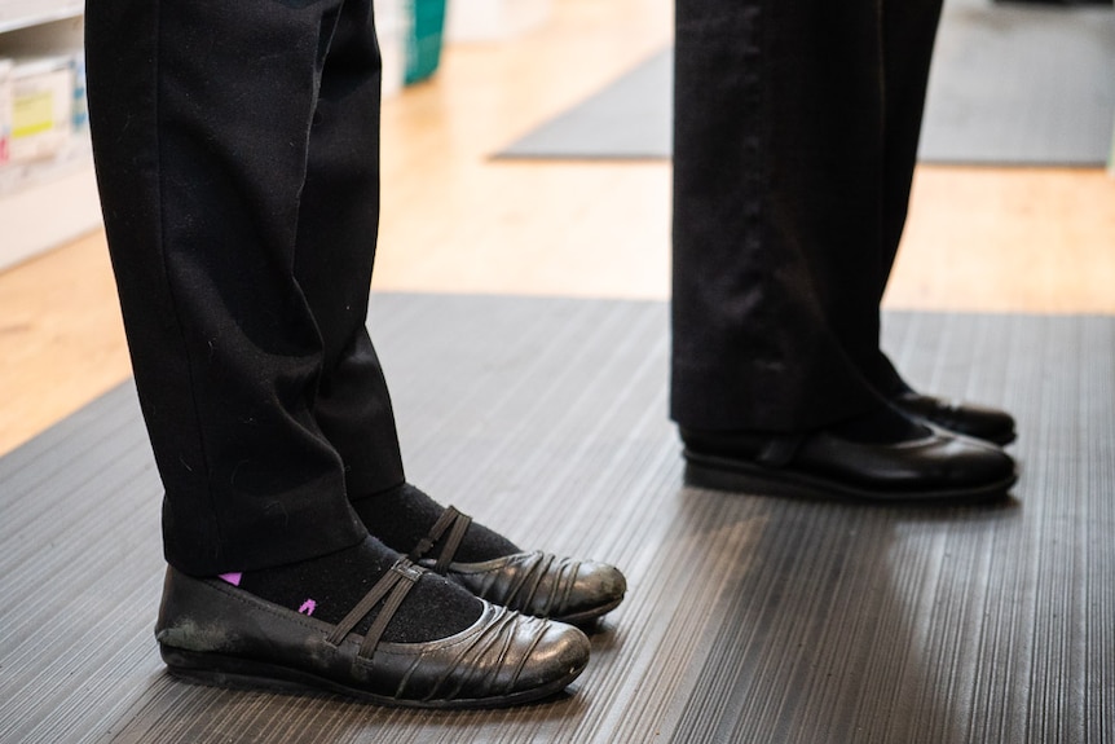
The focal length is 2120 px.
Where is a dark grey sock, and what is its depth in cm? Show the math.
Location: (352, 584)
Edges: (223, 576), (479, 612)
Size in the image = √((479 − 223)² + (612 − 576)²) = 259 px
Physical size ≈ 14.8 cm
Depth = focal length × physical size / size in the image = 2120 × 14.8 / 259 = 121.1 cm
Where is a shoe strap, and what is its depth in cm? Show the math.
Location: (371, 599)
Edges: (339, 645), (413, 564)
Size in the image = √((413 − 339)² + (645 − 564)²) = 110 px
Physical size ≈ 6.2 cm
Depth = focal length × physical size / size in the image = 2120 × 6.2 / 110 = 119.5 cm
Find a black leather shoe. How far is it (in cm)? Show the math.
Location: (361, 661)
Edges: (155, 630), (582, 669)
Size in the image = √((582 − 155)² + (669 − 630)²) = 429 px
Physical size ≈ 24.4 cm
Depth = focal length × physical size / size in the image = 2120 × 24.4 / 429 = 120.6 cm
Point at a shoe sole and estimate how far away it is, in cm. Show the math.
Location: (314, 683)
Edges: (167, 668), (578, 676)
Size in the image = √((578 − 167)² + (676 − 668)²) = 411 px
Physical size ≈ 23.9 cm
Depth = focal length × physical size / size in the image = 2120 × 23.9 / 411 = 123.3 cm
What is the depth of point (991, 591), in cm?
135.4
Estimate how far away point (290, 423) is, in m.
1.17
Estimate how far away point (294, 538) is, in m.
1.20
